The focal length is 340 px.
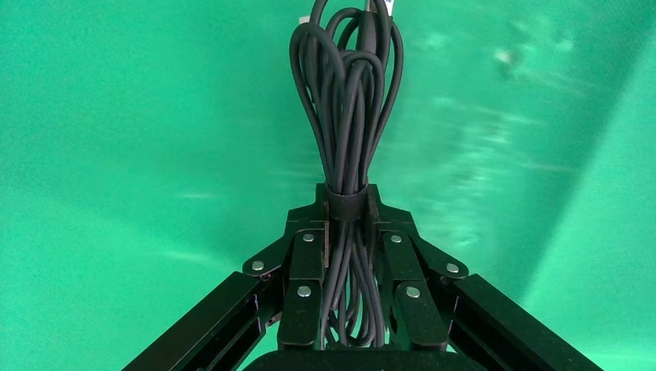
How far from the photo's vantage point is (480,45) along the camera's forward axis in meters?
0.170

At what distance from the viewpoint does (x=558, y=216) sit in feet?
0.605

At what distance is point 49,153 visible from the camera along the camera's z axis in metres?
0.219

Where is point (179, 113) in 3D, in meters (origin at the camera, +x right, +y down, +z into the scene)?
(-0.088, -0.045, 0.199)

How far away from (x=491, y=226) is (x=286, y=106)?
0.444ft

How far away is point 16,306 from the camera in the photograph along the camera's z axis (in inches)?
9.92

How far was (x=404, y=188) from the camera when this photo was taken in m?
0.192

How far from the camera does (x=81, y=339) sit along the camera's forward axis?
25.2cm

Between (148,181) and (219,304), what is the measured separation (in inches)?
5.98

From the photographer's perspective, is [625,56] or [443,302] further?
[625,56]

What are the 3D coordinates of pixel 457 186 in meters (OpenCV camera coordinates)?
(0.072, -0.001, 0.189)

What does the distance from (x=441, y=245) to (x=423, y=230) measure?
14mm

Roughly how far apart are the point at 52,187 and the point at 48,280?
0.237 ft

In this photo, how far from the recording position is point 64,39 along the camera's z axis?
7.79 inches

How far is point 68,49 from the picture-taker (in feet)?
0.654

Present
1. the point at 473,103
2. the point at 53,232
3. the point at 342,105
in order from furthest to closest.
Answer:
1. the point at 53,232
2. the point at 473,103
3. the point at 342,105

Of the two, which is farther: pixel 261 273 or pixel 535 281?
pixel 535 281
